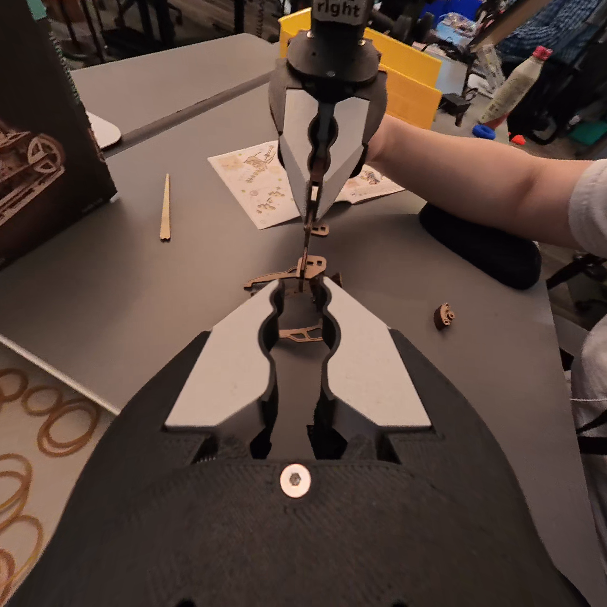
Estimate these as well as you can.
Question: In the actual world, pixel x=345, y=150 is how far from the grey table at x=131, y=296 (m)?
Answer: Approx. 0.207 m.

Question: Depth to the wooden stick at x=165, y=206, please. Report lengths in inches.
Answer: Approx. 10.7 in.

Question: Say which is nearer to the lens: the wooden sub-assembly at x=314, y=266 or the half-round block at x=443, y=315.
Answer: The wooden sub-assembly.

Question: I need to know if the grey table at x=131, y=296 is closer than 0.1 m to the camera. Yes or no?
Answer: No.

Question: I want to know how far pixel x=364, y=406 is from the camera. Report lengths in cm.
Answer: Approx. 6.8 cm.

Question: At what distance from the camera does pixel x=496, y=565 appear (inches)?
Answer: Approx. 1.6 in.

